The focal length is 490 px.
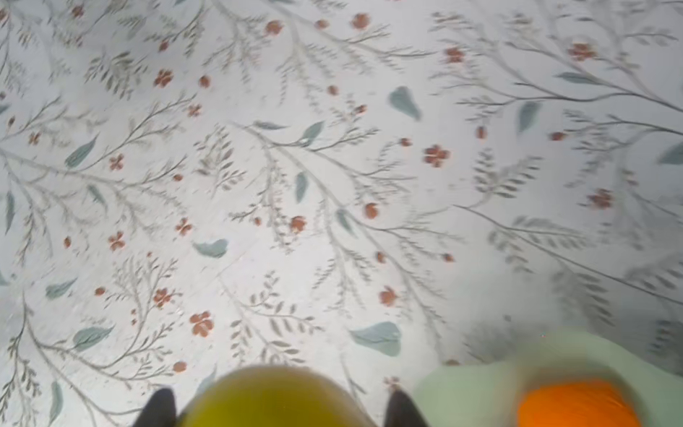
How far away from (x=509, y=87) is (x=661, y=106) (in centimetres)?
9.8

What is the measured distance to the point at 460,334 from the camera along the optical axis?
0.330m

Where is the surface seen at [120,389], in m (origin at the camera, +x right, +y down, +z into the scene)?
(-0.153, 0.111, 0.337)

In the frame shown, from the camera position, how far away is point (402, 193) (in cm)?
35.6

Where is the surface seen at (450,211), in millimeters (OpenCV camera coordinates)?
(73, -4, 350)

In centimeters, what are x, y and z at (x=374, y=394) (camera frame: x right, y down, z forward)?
(1.7, 10.2, 32.5)

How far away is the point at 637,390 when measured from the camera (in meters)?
0.263

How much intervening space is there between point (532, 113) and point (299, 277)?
200mm

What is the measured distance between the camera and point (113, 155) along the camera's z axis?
1.260 ft

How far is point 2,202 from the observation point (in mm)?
382

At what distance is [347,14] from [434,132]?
0.407 ft

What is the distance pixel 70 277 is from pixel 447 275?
0.276 meters

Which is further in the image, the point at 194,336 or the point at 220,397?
the point at 194,336

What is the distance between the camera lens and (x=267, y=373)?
0.288 feet

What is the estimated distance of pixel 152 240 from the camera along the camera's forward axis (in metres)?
0.362

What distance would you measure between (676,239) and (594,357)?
0.119m

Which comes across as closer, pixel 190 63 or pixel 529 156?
pixel 529 156

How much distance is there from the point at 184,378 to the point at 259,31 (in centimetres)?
26.3

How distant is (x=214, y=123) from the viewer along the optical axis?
383 mm

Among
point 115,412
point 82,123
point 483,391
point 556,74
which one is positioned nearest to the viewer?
point 483,391

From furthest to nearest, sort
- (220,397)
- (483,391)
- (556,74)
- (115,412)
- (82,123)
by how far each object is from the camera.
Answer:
(82,123) > (556,74) > (115,412) > (483,391) > (220,397)

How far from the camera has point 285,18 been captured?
0.404 metres

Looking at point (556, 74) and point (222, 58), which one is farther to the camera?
point (222, 58)
